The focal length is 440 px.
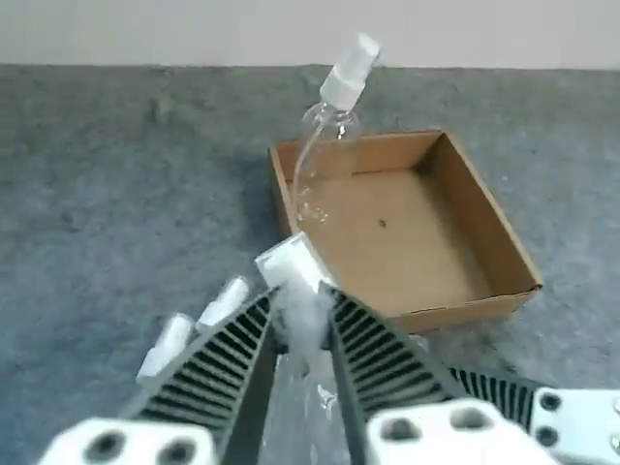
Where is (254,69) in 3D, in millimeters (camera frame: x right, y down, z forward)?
(-52, -153, 414)

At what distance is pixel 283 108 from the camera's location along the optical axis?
38.9cm

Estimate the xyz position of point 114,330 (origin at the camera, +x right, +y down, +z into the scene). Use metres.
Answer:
(-0.115, 0.059, 0.261)

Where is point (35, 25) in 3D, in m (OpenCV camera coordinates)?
(-0.248, -0.186, 0.395)

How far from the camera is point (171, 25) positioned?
0.417 metres

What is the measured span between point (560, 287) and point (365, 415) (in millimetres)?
287

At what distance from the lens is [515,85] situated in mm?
448

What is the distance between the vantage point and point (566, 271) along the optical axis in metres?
0.322

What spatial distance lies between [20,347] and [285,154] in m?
0.206

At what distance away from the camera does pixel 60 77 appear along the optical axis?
376mm

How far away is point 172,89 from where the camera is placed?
1.262 feet

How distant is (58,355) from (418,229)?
248 millimetres

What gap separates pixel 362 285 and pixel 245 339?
0.193 meters

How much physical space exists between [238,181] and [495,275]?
0.199m

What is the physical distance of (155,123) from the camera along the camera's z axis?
14.17 inches

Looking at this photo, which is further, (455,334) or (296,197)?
(296,197)

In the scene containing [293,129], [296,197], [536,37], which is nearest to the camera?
[296,197]

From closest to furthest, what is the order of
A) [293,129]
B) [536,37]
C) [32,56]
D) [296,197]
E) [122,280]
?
[122,280], [296,197], [293,129], [32,56], [536,37]

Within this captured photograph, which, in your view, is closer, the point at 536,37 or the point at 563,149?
the point at 563,149

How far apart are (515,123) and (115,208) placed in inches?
14.07

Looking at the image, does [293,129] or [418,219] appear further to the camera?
[293,129]

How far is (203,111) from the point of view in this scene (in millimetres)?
374

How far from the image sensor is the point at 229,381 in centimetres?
9.5
